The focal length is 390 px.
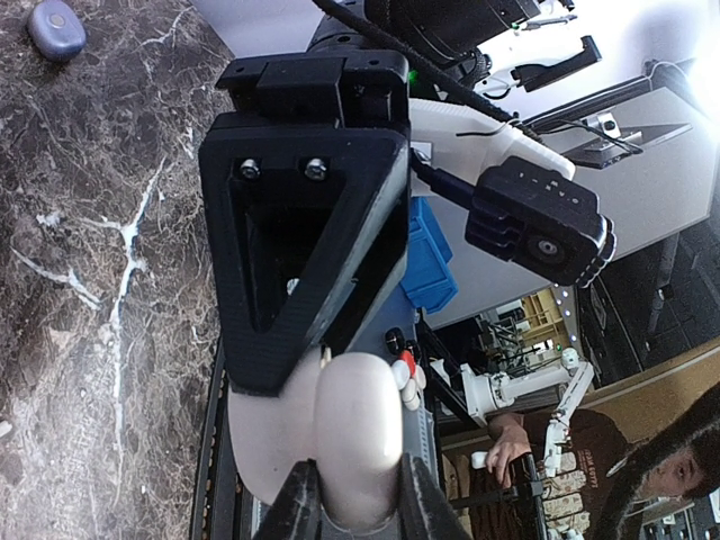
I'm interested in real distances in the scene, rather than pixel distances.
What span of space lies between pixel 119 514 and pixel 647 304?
16.243 ft

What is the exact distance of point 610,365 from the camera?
4203 millimetres

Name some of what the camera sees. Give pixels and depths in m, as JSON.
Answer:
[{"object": "small blue-grey oval case", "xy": [56, 28], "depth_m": 0.203}]

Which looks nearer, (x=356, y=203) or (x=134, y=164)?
(x=356, y=203)

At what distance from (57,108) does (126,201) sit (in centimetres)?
9.9

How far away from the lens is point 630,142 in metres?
0.607

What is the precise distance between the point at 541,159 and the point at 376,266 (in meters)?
0.074

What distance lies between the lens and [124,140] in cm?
28.2

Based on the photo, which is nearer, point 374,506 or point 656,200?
point 374,506

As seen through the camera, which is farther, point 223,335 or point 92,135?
point 92,135

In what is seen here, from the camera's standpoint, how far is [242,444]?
0.312 feet

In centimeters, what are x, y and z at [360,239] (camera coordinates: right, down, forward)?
(0.3, -0.9, 10.2)

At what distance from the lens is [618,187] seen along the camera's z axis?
0.993 m

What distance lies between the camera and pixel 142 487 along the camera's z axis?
0.633 ft

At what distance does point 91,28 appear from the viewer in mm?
265

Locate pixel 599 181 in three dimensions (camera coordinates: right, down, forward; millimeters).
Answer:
(756, -275, 988)

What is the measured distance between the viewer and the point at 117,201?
0.259m

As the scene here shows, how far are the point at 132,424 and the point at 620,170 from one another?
1294mm
